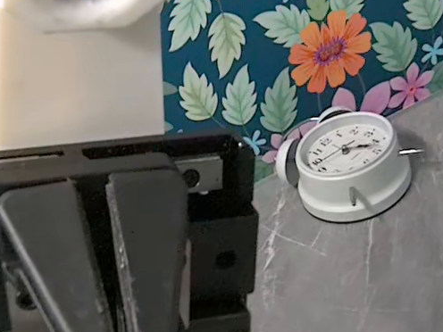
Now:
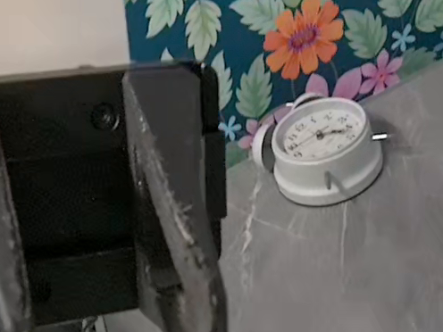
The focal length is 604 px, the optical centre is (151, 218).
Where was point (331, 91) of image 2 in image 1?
[359, 105]
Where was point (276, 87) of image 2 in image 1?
[301, 101]
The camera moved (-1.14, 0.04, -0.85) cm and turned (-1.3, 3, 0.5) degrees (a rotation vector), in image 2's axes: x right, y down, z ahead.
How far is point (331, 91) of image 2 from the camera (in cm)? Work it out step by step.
Match in image 1: (359, 105)
Lens distortion: small, but non-square pixels can throw off triangulation
Depth ~ 80.2 cm
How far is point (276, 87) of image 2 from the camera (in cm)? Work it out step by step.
Match in image 1: (301, 101)
Lens distortion: small, but non-square pixels can throw off triangulation
Depth ~ 78.2 cm
